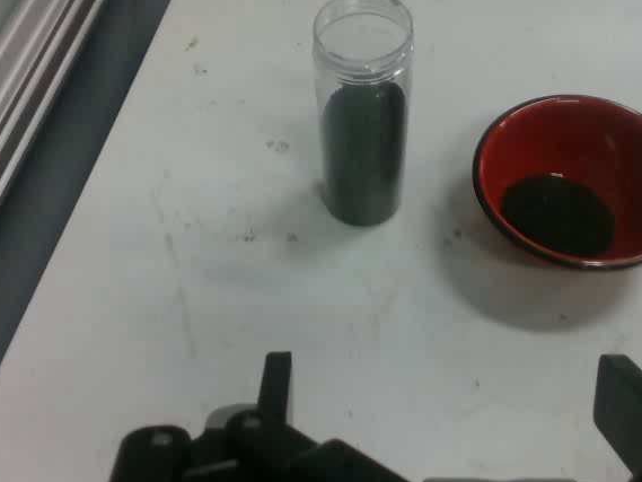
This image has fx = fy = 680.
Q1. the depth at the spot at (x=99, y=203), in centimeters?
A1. 58.0 cm

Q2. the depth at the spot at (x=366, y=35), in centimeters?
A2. 41.6 cm

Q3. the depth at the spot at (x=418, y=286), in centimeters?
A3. 52.2 cm

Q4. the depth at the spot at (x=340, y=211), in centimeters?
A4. 54.2 cm

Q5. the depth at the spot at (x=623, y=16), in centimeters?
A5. 65.8 cm

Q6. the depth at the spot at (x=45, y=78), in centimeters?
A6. 73.9 cm

